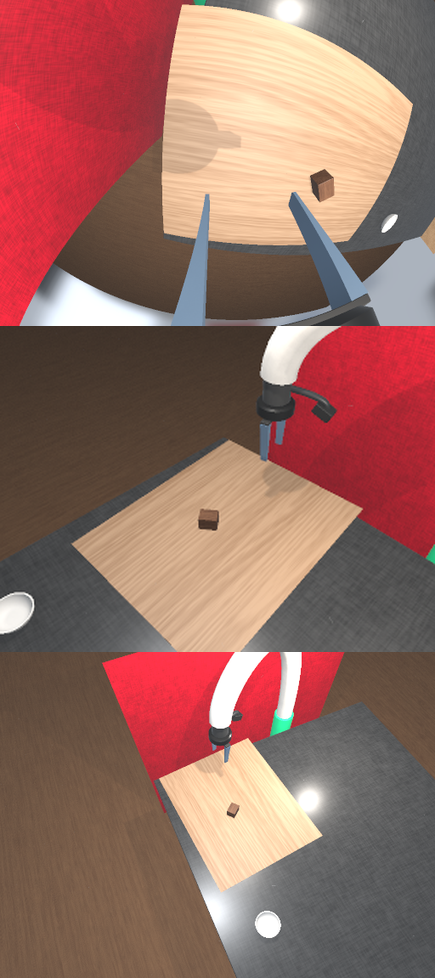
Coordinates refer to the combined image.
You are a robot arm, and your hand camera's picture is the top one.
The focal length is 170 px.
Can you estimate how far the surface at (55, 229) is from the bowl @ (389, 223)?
approx. 98.5cm

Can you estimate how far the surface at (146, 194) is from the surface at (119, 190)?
approx. 25.2cm

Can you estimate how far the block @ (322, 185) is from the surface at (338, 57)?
approx. 22.5cm

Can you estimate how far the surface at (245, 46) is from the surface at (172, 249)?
approx. 172.6cm

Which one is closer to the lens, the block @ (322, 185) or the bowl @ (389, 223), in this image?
the block

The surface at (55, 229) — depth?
approx. 22.3cm

